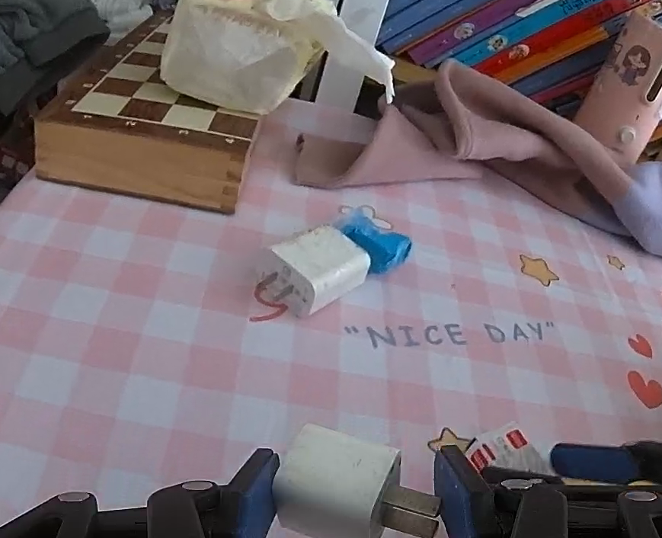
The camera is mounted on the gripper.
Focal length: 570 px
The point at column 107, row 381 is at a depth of 25.2 centimeters.
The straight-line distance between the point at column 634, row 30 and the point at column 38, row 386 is 58.6 centimeters.
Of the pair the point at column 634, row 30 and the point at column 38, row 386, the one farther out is the point at column 634, row 30.
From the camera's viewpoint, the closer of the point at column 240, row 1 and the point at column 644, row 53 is the point at column 240, row 1.
